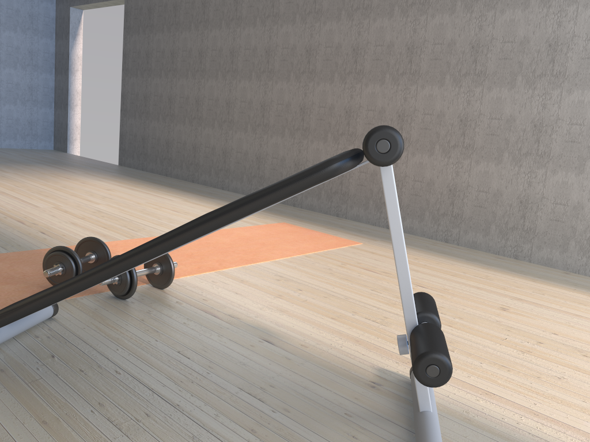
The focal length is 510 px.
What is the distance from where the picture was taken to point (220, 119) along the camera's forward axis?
208 inches

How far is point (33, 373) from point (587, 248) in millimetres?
3083

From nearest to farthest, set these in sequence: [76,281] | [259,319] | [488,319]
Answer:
[76,281]
[259,319]
[488,319]

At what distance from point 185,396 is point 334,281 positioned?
128 centimetres

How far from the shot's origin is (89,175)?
537 centimetres

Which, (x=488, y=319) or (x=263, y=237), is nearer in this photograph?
(x=488, y=319)

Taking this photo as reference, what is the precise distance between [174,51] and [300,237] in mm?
3346

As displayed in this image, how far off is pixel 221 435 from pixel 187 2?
17.3 ft

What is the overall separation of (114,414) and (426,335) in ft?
2.52

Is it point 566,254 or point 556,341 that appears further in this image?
point 566,254

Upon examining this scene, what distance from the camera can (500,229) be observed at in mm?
3492

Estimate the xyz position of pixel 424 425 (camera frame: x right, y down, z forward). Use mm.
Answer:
(310, 487, 1217)

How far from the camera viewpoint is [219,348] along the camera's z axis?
1653 mm

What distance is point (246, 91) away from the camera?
5.01 meters

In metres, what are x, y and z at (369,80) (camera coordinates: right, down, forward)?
(0.59, -1.12, 4.09)

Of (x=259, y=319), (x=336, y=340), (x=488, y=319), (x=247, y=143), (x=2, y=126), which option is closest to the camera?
(x=336, y=340)

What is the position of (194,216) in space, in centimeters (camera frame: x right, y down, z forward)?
(-75, -4, 379)

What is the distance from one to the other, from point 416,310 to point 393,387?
319 millimetres

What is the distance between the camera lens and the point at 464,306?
2.34 m

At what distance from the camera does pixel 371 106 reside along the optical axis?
409cm

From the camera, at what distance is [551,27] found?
3.20 metres

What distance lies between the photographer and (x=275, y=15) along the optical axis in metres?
4.69

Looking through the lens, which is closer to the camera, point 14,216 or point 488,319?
point 488,319
